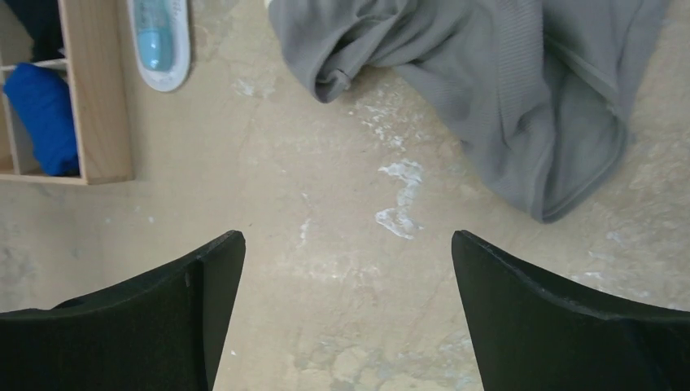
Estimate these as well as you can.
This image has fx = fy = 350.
- range to the crumpled plain grey fabric briefs at (521, 90): 18.5 centimetres
- farther item, pixel (293, 320) vs pixel (425, 352): pixel (293, 320)
- distance camera to pixel (477, 265): 12.1 centimetres
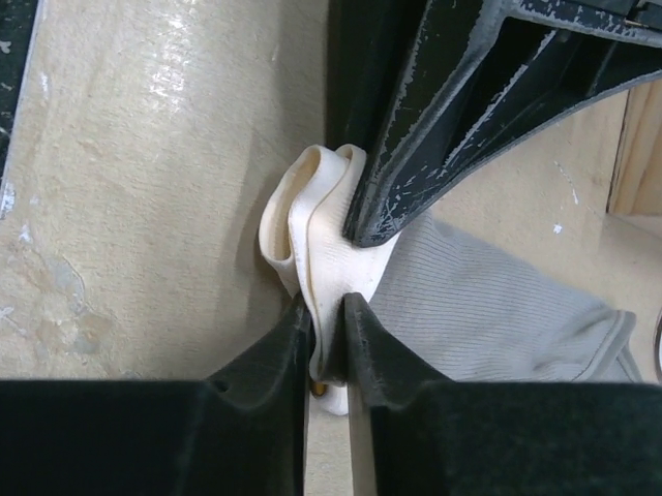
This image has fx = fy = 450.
- range to the grey fabric at (486, 300): 20.0 centimetres
- farther item, pixel (356, 50) vs pixel (409, 297): pixel (409, 297)
- distance camera to pixel (273, 49): 14.6 centimetres
